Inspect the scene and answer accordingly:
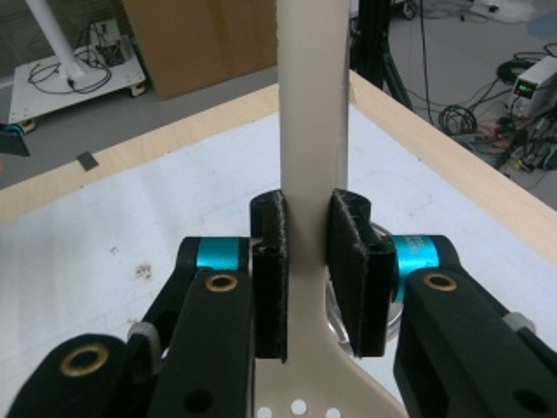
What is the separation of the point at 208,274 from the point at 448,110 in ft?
5.589

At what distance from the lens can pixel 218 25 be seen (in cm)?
173.5

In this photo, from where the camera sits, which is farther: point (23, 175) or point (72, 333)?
point (23, 175)

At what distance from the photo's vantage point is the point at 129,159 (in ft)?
1.790

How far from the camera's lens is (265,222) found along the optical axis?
8.8cm

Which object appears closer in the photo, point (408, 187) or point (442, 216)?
point (442, 216)

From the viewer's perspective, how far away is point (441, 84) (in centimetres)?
175.8

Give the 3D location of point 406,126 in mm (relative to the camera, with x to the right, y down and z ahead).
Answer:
(177, -115, 530)

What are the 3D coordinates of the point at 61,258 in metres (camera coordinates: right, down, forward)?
(-0.242, 0.055, 0.413)

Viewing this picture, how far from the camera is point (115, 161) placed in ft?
1.797

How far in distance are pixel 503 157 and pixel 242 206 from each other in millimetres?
1265

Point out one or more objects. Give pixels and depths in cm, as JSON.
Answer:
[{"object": "handle", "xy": [314, 131], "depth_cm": 9.2}]

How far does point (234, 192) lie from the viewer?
0.452 meters

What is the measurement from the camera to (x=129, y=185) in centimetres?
48.4

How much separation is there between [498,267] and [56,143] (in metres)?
1.875

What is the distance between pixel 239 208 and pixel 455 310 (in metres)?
0.381

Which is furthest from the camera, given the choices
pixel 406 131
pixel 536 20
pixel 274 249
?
pixel 536 20

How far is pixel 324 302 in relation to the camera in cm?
11.5
